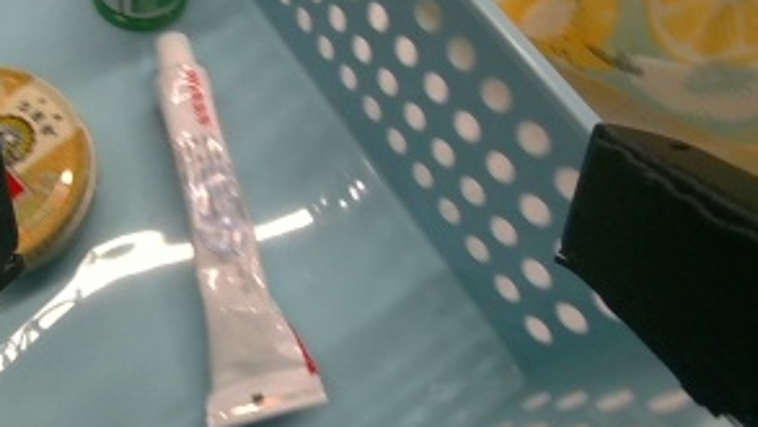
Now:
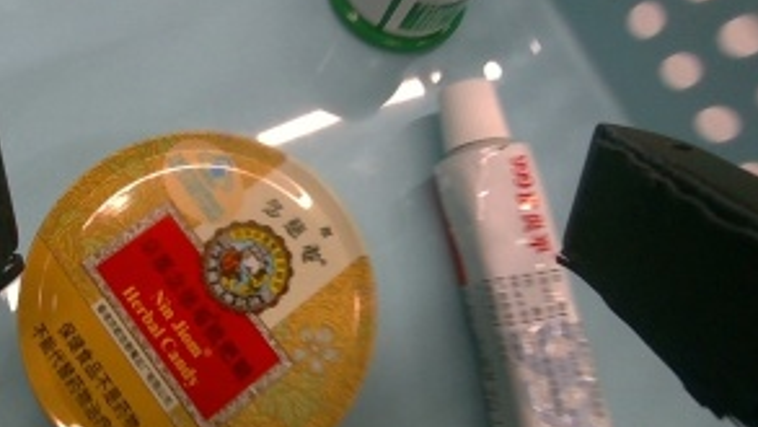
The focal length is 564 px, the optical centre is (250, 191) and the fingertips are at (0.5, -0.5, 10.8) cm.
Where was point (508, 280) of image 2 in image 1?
[183, 141]
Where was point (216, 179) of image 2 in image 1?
out of view
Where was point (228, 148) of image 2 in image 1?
out of view
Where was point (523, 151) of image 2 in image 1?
[195, 68]
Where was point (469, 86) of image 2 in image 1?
[169, 37]
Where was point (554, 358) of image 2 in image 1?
[212, 184]
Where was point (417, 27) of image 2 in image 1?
[143, 10]
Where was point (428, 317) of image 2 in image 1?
[156, 187]
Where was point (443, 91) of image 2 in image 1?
[156, 44]
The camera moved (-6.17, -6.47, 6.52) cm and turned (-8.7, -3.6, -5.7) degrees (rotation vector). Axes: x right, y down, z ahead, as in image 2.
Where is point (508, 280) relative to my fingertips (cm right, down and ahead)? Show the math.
Same point in image 1: (183, 141)
Lens distortion: small
With the camera's turn undone = (183, 141) rotated by (8.7, 3.6, 5.7) degrees = (227, 49)
Parallax in x = 227 - 508 = -281 px
Pixels from centre = 227 - 250 = -23 px
Depth = (focal length * move right - pixels from centre * move ahead) / parallax = (564 * (-6.17) - (-23) * 6.52) / (-281) = (-3479.88 - (-149.96)) / (-281) = -3329.92 / (-281) = 11.9 cm
Right of the camera = (x - centre x) * depth / focal length = (508 - 250) * 11.9 / 564 = 5.4 cm
Down from the camera = (y - centre y) * depth / focal length = (280 - 191) * 11.9 / 564 = 1.9 cm
From the fingertips = (right, down, depth) - fingertips = (5.4, 1.9, 11.9) - (0.5, -0.5, 10.8) = (4.9, 2.4, 1.1) cm
Would closing now pinch that exact spot? no
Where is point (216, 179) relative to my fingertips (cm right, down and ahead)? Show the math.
Same point in image 1: out of view, so can't triangulate
Depth by eye ≈ 11.3 cm
Right of the camera = (x - centre x) * depth / focal length = (216 - 250) * 11.3 / 564 = -0.7 cm
Down from the camera = (y - centre y) * depth / focal length = (179 - 191) * 11.3 / 564 = -0.2 cm
From the fingertips = (right, down, depth) - fingertips = (-0.7, -0.2, 11.3) - (0.5, -0.5, 10.8) = (-1.2, 0.3, 0.5) cm
Would closing now pinch that exact spot? yes
